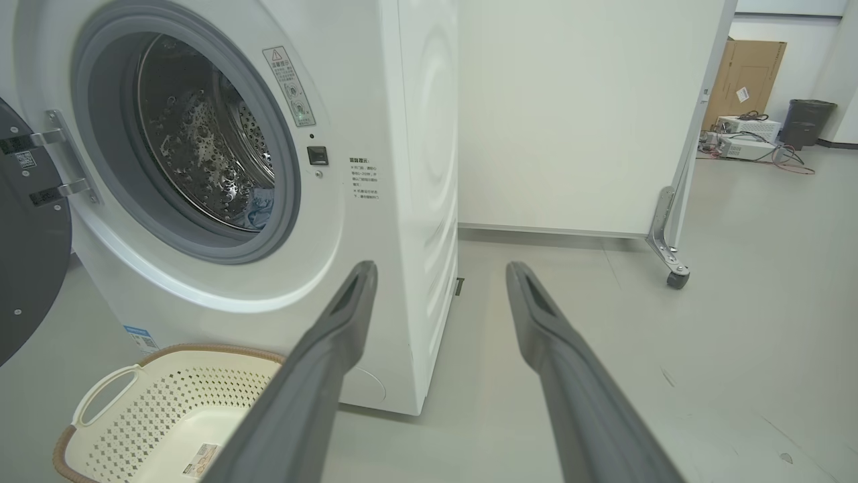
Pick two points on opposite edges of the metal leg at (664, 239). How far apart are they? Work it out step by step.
Physical span ≈ 23.1 cm
Opposite edges: (658, 199), (673, 287)
Apparent span = √((673 − 658)² + (287 − 199)²) = 89 px
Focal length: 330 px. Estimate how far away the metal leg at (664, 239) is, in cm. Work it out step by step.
Depth = focal length × physical span ÷ apparent span = 330 × 23.1 ÷ 89 = 85.7 cm
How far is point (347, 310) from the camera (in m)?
0.080
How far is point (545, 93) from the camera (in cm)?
78.1
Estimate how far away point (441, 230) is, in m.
0.557
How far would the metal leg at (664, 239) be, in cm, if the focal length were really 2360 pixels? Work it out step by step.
Depth = focal length × physical span ÷ apparent span = 2360 × 23.1 ÷ 89 = 612.5 cm
